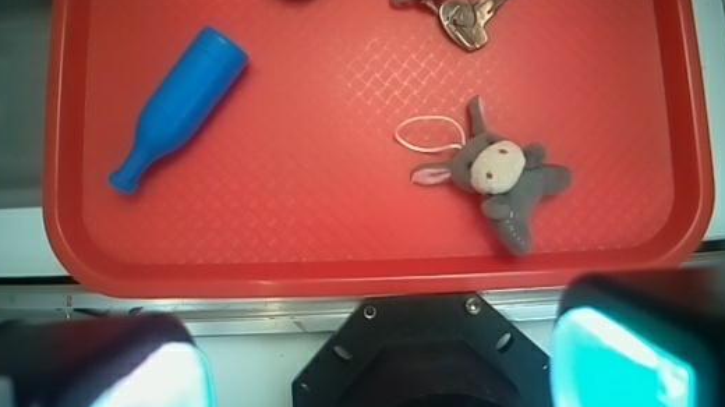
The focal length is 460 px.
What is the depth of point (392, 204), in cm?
28.1
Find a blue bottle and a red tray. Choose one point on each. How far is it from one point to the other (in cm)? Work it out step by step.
Blue bottle: pixel (180, 109), depth ≈ 25.7 cm
Red tray: pixel (365, 269), depth ≈ 27.0 cm
Offset in the image plane ≈ 14.0 cm
Depth offset = 27.0 − 25.7 = 1.3 cm
Distance = √(offset in the image plane² + depth offset²) = √(14.0² + 1.3²) = 14.1 cm
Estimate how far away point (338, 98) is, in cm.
28.6
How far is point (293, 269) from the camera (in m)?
0.27
